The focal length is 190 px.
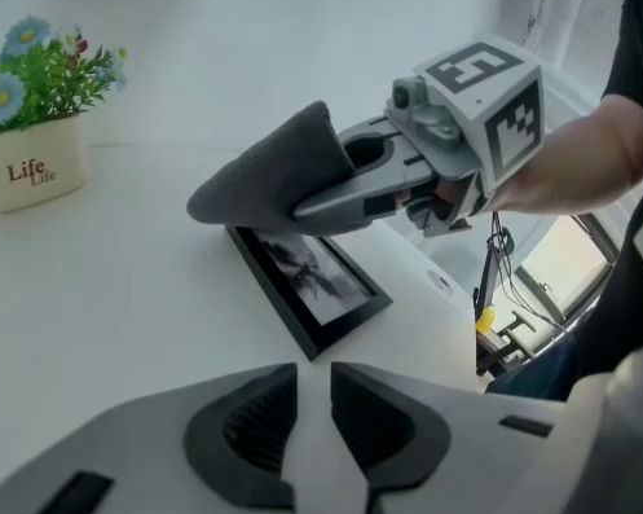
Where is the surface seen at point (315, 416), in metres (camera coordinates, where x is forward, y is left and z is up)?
(0.088, 0.003, -0.088)

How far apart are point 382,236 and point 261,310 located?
12.53 inches

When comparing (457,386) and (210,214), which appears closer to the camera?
(210,214)

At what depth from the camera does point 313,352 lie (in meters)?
0.113

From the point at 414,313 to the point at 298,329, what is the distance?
162 millimetres

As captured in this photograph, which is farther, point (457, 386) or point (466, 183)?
point (457, 386)

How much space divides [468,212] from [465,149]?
0.053 metres

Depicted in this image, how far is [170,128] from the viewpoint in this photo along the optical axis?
0.929ft

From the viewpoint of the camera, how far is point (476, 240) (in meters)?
1.379

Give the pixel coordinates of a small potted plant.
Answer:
(35,170)

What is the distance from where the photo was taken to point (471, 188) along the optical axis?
0.108 meters

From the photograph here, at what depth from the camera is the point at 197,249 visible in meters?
0.143

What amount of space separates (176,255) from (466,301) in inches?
19.04

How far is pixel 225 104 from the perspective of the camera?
0.331m

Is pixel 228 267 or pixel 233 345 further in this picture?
pixel 228 267

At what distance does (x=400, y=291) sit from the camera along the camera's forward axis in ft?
0.800

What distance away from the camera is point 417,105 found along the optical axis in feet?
0.370

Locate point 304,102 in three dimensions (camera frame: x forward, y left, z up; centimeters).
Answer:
(45.5, 4.1, 41.8)
